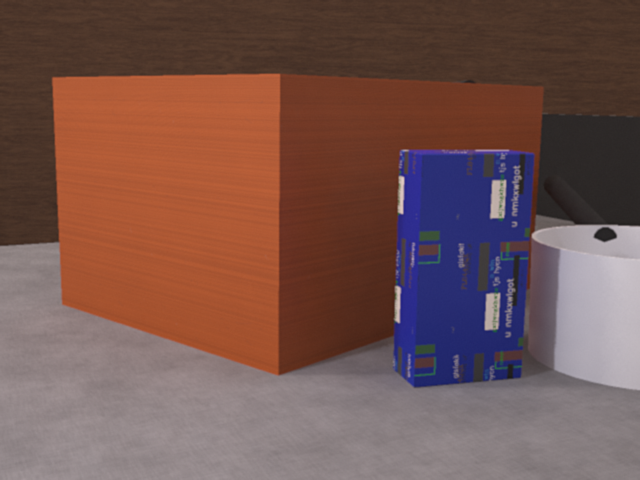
<question>Please report the distance between the lens and point (280, 68). Report lengths in inches. Tell me briefly.</question>
<answer>The distance between the lens and point (280, 68) is 145.0 inches.</answer>
<question>Give me the depth of point (230, 410). Report lengths in inches. Tell me briefly.</question>
<answer>From the viewpoint of this photo, point (230, 410) is 20.8 inches away.</answer>
<question>Depth of the box at (461, 265) from the viewer? Report lengths in inches. Tell me briefly.</question>
<answer>The box at (461, 265) is at a depth of 22.4 inches.</answer>
<question>Point (629, 11) further away than point (221, 297)?</question>
<answer>Yes</answer>
<question>Estimate the distance that separates the box at (461, 265) and point (629, 11). Report lengths in inches. Tell me briefly.</question>
<answer>The distance from the box at (461, 265) to point (629, 11) is 151.3 inches.</answer>
